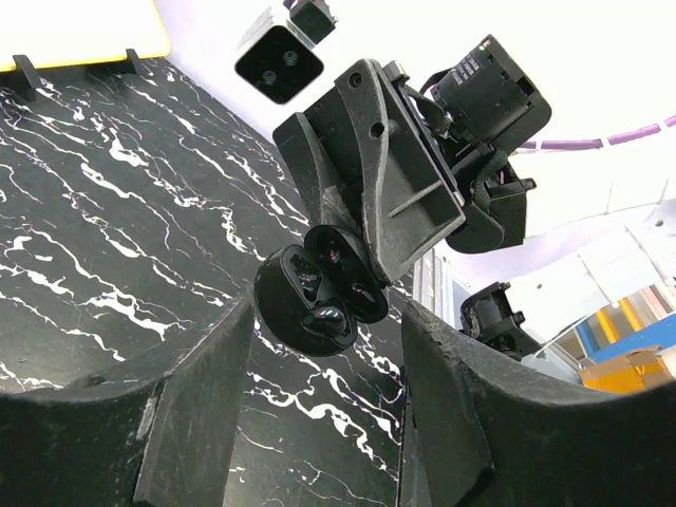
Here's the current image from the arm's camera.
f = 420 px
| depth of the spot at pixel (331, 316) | 0.16 m |
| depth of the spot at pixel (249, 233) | 0.49 m |
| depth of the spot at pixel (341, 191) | 0.23 m |
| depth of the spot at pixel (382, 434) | 0.43 m |
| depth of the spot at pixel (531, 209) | 0.33 m |
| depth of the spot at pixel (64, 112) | 0.43 m |
